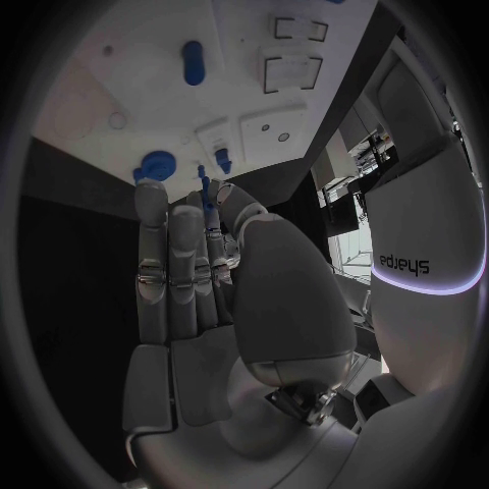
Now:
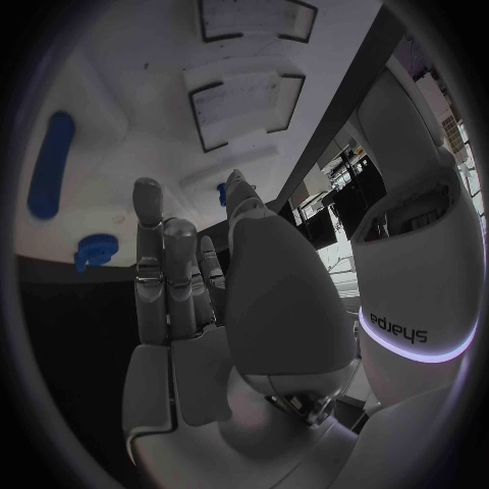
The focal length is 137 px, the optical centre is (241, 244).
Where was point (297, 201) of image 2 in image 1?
[322, 180]
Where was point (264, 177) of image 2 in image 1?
[296, 128]
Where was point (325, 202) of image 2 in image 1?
[351, 188]
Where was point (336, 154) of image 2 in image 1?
[364, 137]
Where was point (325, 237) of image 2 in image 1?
[347, 223]
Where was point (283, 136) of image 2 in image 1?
[311, 95]
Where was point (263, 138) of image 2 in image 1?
[298, 93]
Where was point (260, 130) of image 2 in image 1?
[296, 87]
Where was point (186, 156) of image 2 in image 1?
[248, 97]
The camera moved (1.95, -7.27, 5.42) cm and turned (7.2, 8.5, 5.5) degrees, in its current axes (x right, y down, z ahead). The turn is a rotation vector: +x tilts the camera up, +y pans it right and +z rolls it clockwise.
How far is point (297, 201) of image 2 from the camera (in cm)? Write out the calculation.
Match in image 1: (322, 180)
Lens distortion: too large to triangulate
Depth by eye ≈ 140.3 cm
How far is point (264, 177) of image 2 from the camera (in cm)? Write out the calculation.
Match in image 1: (296, 128)
Lens distortion: too large to triangulate
Depth by eye ≈ 17.9 cm
